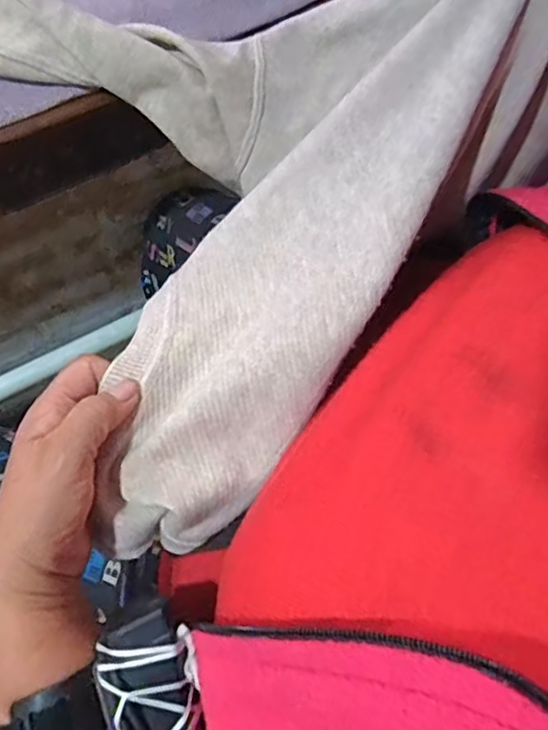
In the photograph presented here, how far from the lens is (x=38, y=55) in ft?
1.297

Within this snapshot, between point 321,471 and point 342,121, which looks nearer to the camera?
point 321,471

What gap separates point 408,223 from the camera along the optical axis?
33.3 centimetres

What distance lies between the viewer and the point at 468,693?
179 mm

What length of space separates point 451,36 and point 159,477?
295 millimetres

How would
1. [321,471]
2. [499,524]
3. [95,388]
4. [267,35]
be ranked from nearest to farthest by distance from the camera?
1. [499,524]
2. [321,471]
3. [95,388]
4. [267,35]

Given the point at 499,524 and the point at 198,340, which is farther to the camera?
the point at 198,340

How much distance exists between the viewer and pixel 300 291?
0.353 metres

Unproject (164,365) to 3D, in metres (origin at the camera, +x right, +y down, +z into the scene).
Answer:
(-0.066, -0.001, 0.353)

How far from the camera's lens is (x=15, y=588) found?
0.964 feet

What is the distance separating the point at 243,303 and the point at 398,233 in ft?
0.330

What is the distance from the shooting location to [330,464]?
26.1cm

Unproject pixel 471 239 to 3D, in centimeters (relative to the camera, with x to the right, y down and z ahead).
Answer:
(14.1, -9.4, 44.6)

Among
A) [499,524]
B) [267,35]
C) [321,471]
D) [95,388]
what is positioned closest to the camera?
[499,524]

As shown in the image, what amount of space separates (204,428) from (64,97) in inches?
10.88

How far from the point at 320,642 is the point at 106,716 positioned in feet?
0.484

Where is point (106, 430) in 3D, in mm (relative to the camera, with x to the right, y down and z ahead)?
(-90, 34, 320)

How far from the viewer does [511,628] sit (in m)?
0.208

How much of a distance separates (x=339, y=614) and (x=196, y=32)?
1.367 feet

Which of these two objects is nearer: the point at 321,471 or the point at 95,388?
the point at 321,471

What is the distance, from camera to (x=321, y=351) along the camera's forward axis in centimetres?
33.6

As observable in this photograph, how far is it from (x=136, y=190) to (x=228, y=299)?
0.351m

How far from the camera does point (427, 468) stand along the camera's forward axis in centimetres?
24.2
